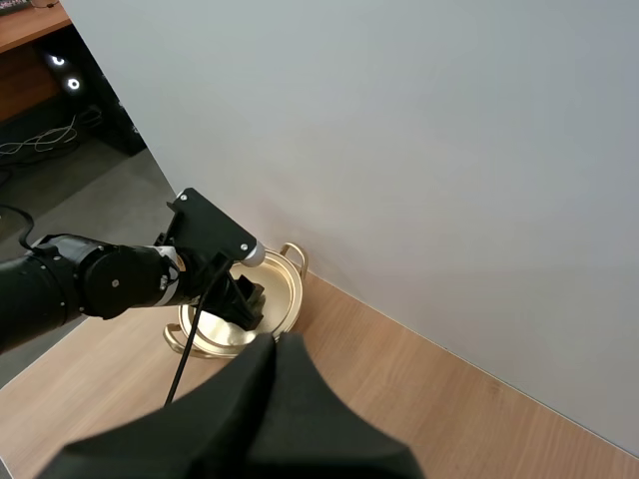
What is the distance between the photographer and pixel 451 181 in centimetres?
32.5

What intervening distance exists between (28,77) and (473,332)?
2907 millimetres

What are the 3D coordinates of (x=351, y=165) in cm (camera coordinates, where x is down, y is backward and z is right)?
(-7.9, -39.2, 3.0)

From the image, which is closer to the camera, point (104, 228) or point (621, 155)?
point (621, 155)

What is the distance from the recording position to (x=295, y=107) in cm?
38.6

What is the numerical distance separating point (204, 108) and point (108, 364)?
0.396 m

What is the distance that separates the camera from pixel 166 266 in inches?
14.28

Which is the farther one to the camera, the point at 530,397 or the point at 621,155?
the point at 530,397

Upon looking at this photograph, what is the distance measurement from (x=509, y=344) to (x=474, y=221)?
6.96 inches

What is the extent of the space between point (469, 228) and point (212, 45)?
12.49 inches

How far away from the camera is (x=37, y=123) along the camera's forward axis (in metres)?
2.459

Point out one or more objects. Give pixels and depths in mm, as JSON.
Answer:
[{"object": "pot", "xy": [281, 284], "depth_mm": 539}]

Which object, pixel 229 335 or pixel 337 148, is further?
pixel 229 335

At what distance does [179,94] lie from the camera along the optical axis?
512mm

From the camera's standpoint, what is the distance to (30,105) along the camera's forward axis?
2385mm

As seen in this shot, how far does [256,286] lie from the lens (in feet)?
1.618

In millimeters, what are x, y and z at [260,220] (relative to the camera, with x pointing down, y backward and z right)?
(-38, -630, -100)

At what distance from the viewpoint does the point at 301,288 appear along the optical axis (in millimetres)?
527
